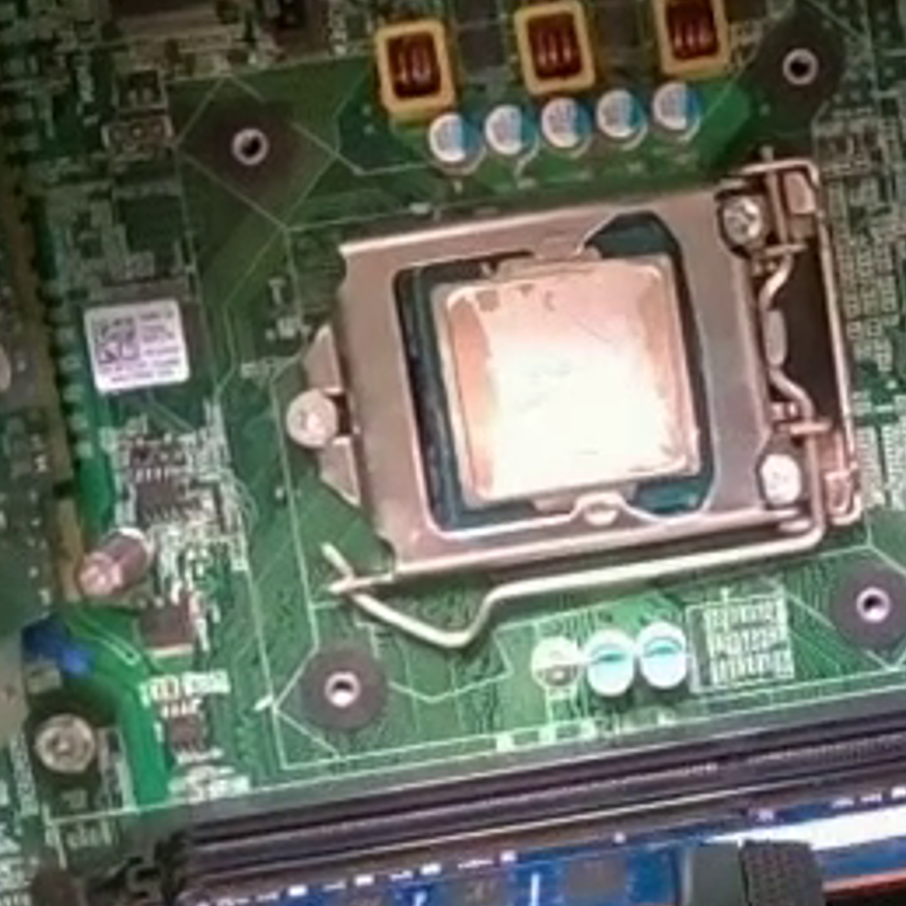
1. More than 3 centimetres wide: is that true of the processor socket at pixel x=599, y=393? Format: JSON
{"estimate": true}
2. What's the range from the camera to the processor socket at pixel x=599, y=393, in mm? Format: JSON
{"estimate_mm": 186}
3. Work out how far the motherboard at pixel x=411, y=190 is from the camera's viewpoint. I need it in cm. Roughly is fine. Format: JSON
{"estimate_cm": 19}
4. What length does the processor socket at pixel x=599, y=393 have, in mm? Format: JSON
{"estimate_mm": 73}
